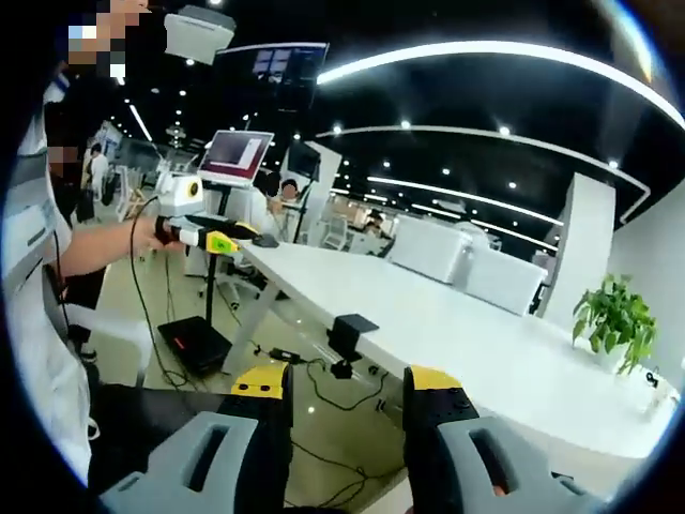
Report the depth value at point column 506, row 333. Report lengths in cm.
49.3 cm
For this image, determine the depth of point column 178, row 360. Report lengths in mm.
815 mm
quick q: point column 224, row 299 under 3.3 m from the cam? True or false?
true
